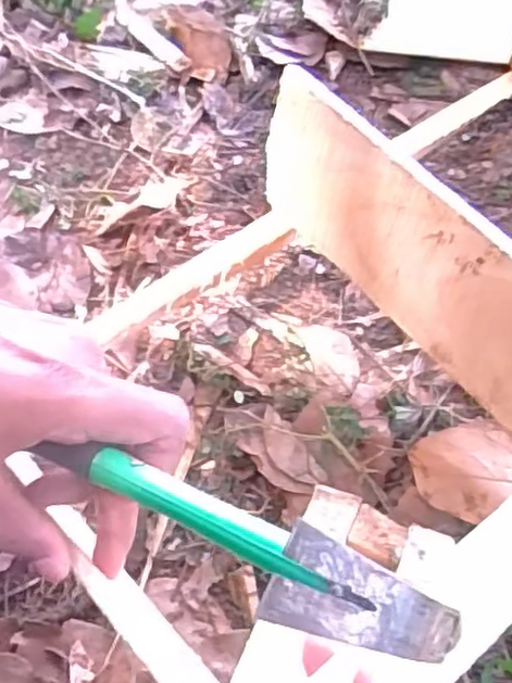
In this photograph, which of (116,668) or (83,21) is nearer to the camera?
(116,668)

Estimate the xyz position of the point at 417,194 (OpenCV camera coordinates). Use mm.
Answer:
(94, -85, 421)

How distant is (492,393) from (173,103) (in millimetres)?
405

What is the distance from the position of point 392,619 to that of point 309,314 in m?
0.41

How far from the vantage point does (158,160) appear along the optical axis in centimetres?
64.4

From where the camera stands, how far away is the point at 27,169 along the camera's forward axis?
662 millimetres

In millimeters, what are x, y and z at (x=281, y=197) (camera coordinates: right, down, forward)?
(19, -106, 537)

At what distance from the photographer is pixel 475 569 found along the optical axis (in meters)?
0.28

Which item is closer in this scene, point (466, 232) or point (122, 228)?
point (466, 232)

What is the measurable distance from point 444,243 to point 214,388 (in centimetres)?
20.4

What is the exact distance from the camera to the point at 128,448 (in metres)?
0.25

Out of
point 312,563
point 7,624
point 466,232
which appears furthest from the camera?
point 7,624

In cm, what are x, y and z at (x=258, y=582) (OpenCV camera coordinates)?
(0.2, 15.8, 47.2)

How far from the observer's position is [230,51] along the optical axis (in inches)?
27.34

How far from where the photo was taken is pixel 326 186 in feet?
1.61

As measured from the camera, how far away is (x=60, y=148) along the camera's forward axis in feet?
2.22

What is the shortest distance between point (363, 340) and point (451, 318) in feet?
0.38

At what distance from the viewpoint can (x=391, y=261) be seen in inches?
18.65

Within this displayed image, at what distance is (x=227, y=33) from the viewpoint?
68.8 centimetres

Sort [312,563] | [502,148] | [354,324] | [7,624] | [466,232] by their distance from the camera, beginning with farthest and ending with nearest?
[502,148] > [354,324] > [7,624] > [466,232] > [312,563]

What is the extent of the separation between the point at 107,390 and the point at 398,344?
35.3cm

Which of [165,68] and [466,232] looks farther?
[165,68]

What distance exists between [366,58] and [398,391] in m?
0.34
